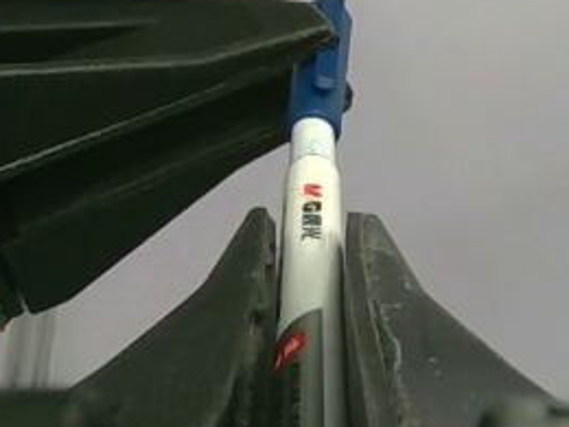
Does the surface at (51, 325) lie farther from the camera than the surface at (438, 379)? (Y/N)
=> Y.
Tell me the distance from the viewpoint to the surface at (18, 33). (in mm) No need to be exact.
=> Around 192 mm.
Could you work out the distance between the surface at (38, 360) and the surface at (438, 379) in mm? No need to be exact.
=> Around 949 mm.
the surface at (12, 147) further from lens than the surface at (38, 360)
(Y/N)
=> N.
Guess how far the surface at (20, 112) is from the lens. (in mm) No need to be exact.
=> Around 178 mm.
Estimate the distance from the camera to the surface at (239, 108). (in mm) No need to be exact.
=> Around 200 mm.
